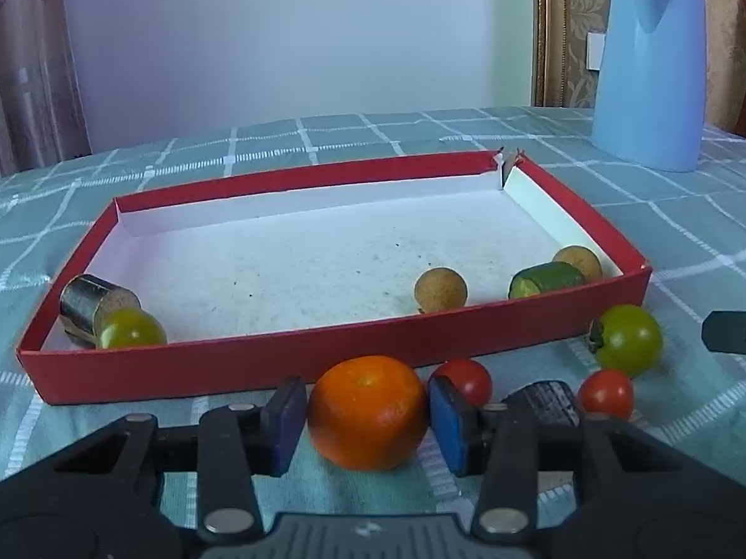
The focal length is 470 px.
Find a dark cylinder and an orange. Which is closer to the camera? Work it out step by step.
Dark cylinder: pixel (89, 306), depth: about 19.7 cm
Orange: pixel (368, 413), depth: about 13.7 cm
Comparison: 13.7 < 19.7
Closer: orange
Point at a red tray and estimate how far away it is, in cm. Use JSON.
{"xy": [318, 356], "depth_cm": 18.5}
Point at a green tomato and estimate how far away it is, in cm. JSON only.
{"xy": [629, 339], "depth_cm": 17.7}
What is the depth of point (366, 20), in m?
0.987
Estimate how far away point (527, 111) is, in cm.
66.1
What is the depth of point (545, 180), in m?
0.321
